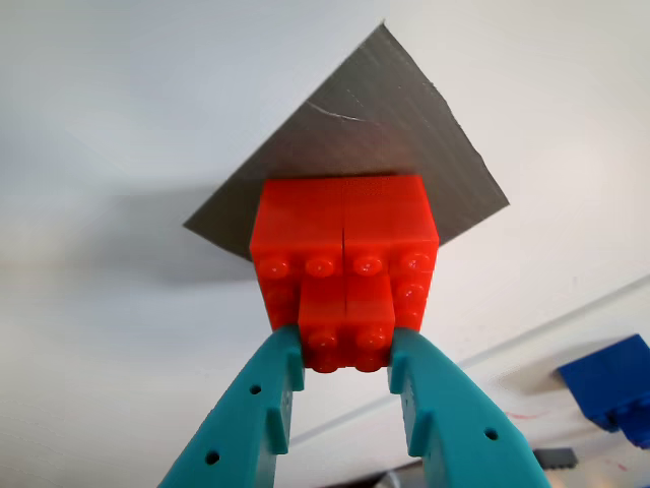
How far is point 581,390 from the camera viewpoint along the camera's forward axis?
0.438ft

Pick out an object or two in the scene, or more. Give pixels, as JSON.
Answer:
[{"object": "red brick", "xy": [349, 254]}]

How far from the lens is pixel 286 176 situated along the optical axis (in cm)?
7.5

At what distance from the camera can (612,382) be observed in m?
0.126

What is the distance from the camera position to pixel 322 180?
74 millimetres

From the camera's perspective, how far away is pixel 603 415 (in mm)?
125
